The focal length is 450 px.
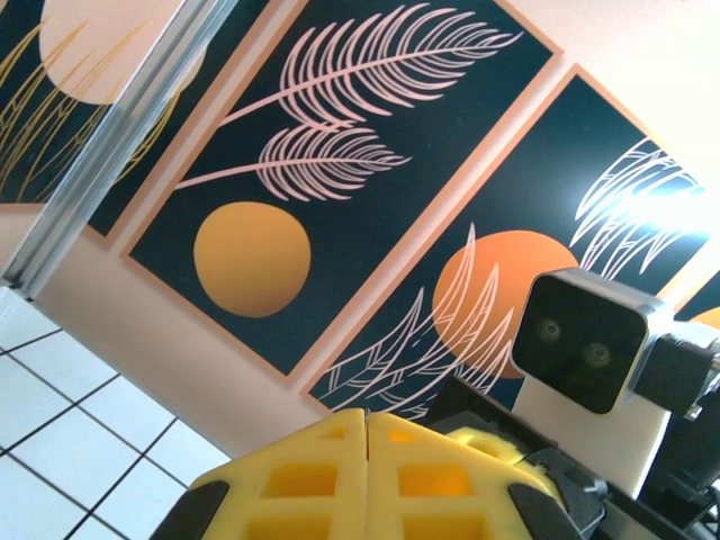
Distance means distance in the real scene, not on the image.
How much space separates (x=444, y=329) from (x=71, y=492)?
19.71 inches

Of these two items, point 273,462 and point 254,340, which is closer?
point 273,462

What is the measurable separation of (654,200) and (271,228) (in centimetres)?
55.6

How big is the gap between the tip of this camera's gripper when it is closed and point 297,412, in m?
0.647

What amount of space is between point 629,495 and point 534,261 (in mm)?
529

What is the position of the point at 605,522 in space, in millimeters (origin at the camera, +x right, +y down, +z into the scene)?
(88, 89, 157)

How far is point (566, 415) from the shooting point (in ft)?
0.571

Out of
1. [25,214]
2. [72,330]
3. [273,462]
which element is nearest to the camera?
[273,462]

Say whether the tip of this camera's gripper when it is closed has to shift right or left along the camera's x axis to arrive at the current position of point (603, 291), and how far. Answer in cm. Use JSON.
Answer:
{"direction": "right", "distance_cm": 8.8}

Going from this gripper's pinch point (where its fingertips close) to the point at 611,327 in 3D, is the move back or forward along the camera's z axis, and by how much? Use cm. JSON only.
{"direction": "forward", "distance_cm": 6.2}

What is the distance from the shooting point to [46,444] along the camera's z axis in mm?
460

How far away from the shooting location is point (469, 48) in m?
0.608

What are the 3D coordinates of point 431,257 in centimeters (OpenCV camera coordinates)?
(10.9, -2.3, 66.2)

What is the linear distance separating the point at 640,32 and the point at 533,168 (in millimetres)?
221

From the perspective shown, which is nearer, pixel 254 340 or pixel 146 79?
pixel 146 79

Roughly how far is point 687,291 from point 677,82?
0.298 m

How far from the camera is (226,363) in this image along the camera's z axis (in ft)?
2.284

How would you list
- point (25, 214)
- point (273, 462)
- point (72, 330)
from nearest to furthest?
point (273, 462) < point (25, 214) < point (72, 330)

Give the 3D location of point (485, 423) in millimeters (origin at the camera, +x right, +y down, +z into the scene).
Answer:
(50, 59, 172)

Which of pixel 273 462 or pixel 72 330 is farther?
pixel 72 330

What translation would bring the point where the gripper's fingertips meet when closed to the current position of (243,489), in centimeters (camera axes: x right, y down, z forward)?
(-1.8, -0.3, -3.1)

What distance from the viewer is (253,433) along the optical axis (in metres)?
0.708

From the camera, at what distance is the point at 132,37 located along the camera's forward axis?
54.7 centimetres

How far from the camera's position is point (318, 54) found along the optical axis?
618 millimetres

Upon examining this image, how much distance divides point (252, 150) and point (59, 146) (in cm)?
24.5

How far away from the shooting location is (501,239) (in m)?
0.653

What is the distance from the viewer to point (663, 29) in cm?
59.2
